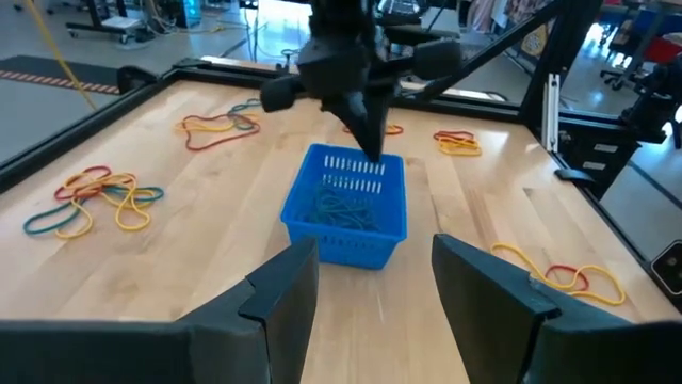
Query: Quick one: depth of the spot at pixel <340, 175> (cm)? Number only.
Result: 43.3
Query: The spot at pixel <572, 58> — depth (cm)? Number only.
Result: 61.8
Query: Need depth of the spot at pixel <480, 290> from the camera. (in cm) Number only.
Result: 7.7
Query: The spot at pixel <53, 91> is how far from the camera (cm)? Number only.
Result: 258.7
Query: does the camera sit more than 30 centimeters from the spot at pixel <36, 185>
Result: yep
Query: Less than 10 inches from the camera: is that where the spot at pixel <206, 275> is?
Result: nope
